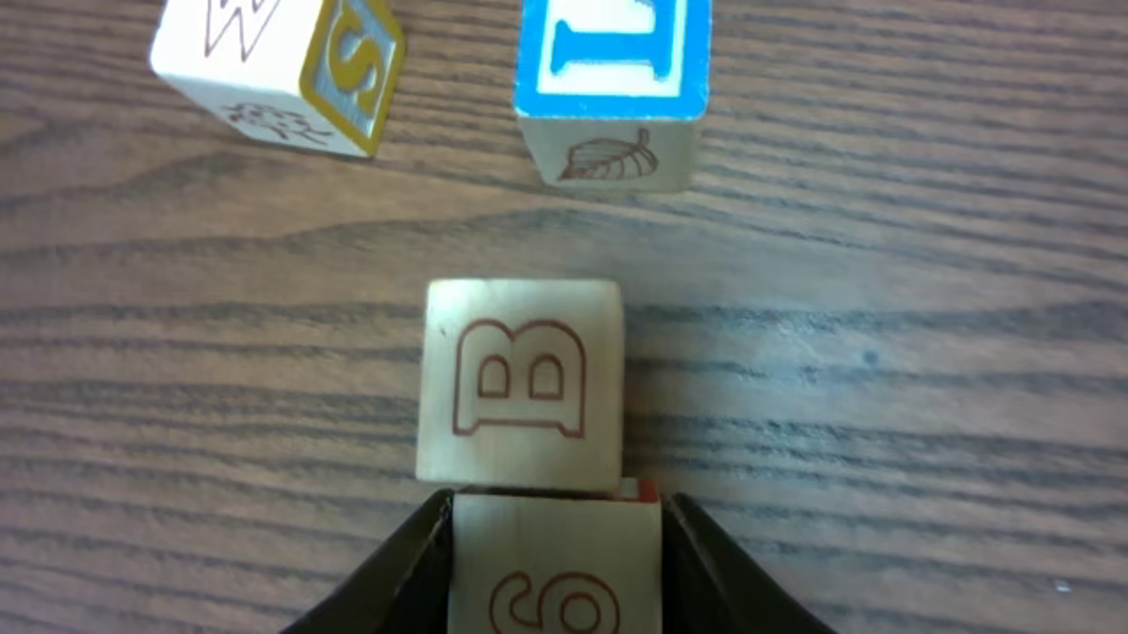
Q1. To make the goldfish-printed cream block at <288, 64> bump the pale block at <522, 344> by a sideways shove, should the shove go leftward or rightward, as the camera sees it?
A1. rightward

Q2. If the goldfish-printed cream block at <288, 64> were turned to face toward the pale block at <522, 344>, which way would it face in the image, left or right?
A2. right

